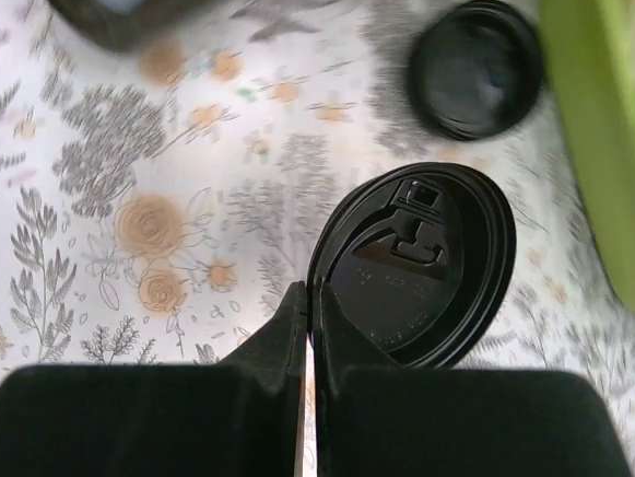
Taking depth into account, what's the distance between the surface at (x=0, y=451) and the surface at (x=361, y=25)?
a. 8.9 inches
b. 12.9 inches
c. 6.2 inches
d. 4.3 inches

b

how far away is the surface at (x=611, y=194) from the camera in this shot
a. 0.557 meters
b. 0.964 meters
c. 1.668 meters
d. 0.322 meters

d

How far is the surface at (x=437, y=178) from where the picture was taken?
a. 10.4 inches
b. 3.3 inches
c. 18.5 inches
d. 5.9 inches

d

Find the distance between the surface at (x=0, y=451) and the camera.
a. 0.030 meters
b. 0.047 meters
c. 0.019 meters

a

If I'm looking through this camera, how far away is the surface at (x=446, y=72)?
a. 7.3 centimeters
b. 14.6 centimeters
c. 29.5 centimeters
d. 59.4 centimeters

c

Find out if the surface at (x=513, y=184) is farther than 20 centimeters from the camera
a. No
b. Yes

b

